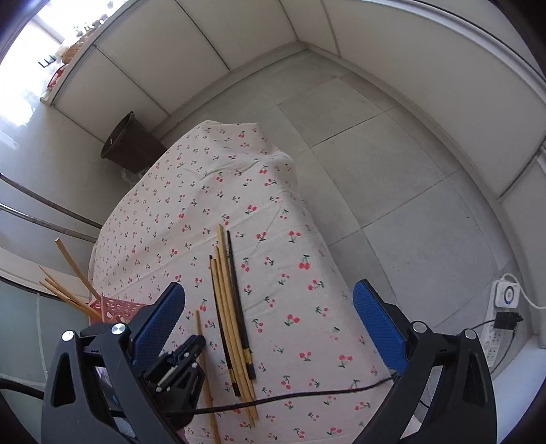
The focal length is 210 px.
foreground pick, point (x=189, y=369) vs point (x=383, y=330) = Point (x=383, y=330).
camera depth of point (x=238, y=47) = 29.5 inches.
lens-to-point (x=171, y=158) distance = 16.4 inches.
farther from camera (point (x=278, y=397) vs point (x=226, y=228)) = Point (x=226, y=228).
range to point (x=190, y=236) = 12.4 inches.
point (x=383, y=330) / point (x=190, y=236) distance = 11.8 inches.
